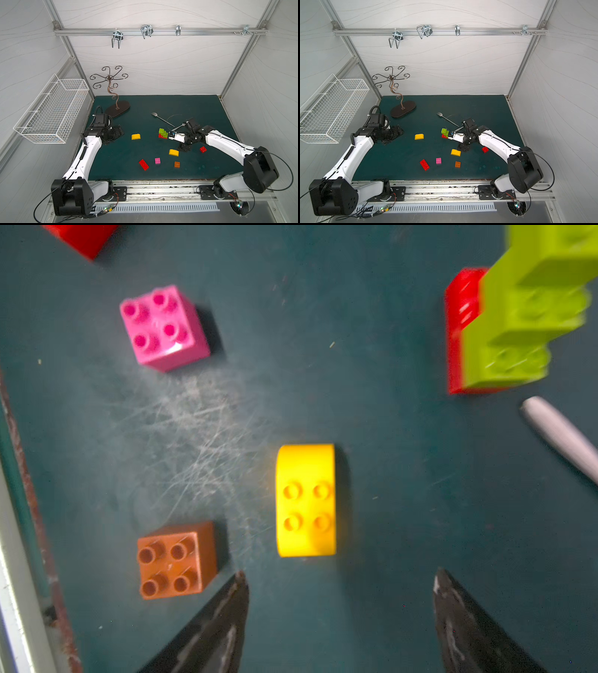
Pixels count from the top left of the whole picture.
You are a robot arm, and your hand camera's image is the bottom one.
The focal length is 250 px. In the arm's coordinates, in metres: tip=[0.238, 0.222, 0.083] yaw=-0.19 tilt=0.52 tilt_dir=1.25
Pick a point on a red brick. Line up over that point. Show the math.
Red brick: at (455, 341)
Going straight down, the gripper lands at: (329, 545)
Error right in the image ≈ 0.077 m
Error up in the image ≈ 0.114 m
Image right, in the arm's axes = (cos(yaw), sin(yaw)) = (cos(-0.19), sin(-0.19)) = (0.982, -0.189)
Image up, in the arm's axes = (-sin(yaw), cos(yaw)) = (0.189, 0.982)
Move = error right × image right + error up × image up = 0.077 × (0.982, -0.189) + 0.114 × (0.189, 0.982) = (0.097, 0.097) m
Target = tip + move = (0.238, 0.222) + (0.097, 0.097) = (0.335, 0.319) m
Length of the move = √(0.097² + 0.097²) = 0.137 m
Lined up before moving (within 0.02 m)? 0.137 ≥ 0.02, so no
